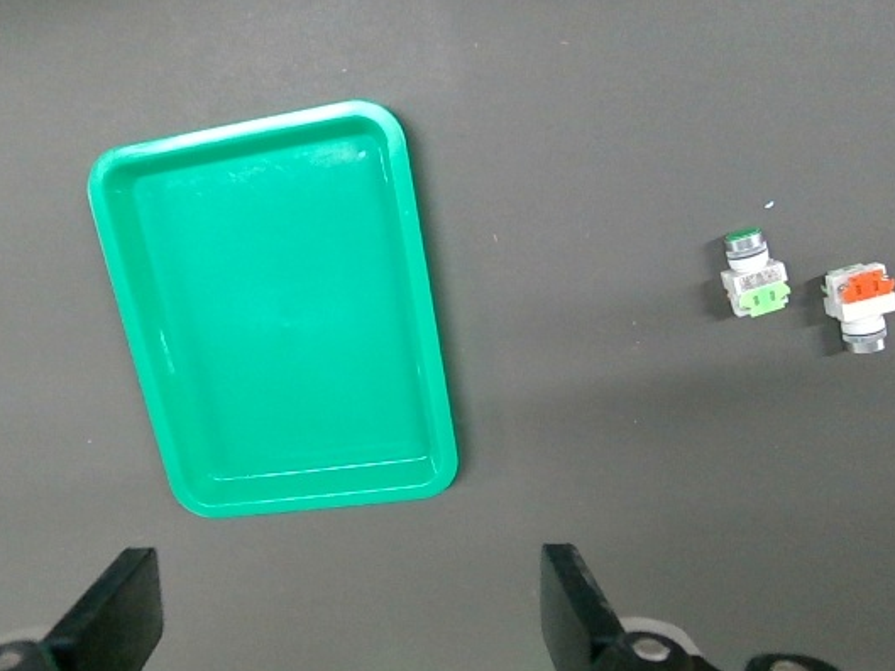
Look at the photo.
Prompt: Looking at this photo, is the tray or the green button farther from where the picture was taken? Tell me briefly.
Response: The tray sits farther back.

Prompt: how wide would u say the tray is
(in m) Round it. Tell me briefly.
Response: Just about 0.26 metres.

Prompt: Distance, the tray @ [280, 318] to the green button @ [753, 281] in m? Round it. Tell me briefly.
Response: Somewhere around 0.38 metres.

